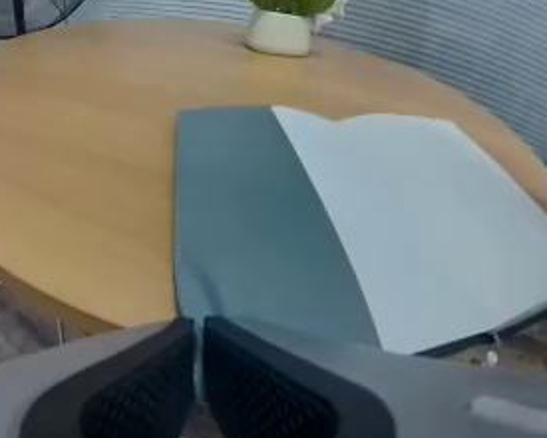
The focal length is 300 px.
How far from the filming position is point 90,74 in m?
0.29

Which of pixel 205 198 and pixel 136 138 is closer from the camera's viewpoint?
pixel 205 198

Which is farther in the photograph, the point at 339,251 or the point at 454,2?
the point at 454,2

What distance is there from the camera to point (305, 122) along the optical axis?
233 millimetres

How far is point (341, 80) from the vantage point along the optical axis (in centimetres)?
45.9

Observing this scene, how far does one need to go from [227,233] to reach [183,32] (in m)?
0.61

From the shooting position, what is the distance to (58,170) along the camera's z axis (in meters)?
0.16

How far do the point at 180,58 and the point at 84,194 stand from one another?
337 millimetres

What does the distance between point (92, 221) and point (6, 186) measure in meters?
0.07

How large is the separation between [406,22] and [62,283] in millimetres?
1122

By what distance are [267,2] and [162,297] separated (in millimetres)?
556

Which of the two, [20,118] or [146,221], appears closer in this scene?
[146,221]

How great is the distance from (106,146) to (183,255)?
0.12m

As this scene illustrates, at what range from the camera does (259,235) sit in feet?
0.50

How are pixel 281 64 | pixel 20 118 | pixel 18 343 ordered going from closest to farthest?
1. pixel 20 118
2. pixel 281 64
3. pixel 18 343

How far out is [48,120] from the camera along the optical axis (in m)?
0.20

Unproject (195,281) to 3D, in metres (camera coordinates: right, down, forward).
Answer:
(-0.034, 0.029, 0.132)

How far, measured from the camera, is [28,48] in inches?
13.58

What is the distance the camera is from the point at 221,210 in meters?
0.15

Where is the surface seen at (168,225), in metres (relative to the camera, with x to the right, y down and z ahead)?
(-0.054, 0.005, 0.150)

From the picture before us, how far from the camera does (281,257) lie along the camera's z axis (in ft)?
0.49

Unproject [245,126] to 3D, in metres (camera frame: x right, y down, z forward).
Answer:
(-0.019, -0.067, 0.211)

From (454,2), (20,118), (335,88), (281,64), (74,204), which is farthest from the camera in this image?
(454,2)
